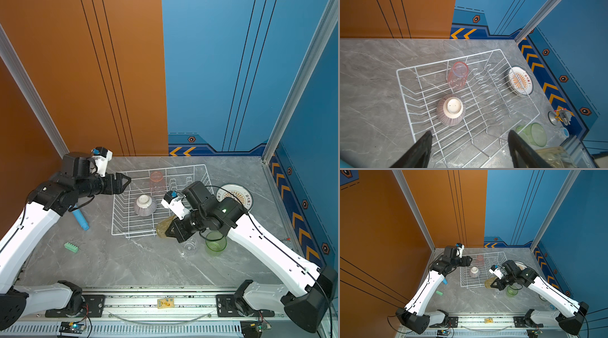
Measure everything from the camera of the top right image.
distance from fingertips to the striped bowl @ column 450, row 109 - 235 millimetres
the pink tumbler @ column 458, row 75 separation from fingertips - 259 millimetres
